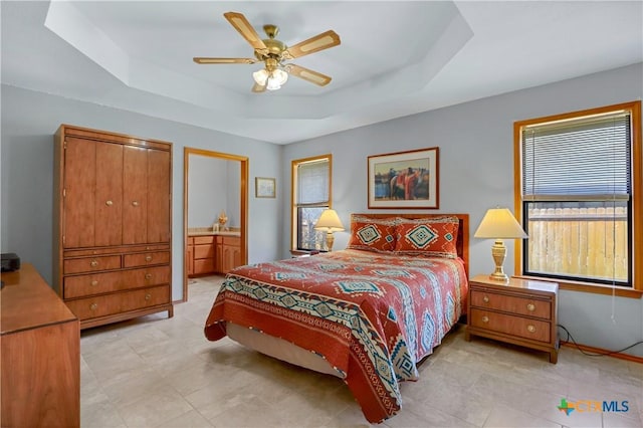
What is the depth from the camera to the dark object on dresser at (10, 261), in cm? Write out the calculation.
Opposite edges: (0, 262), (20, 262)
Real size parallel to the image plane ≈ 15.7 cm
Size in the image = 20 - 0 = 20 px
Focal length ≈ 310 px
Distance from the camera = focal length × real size / size in the image = 310 × 15.7 / 20 = 243.3 cm
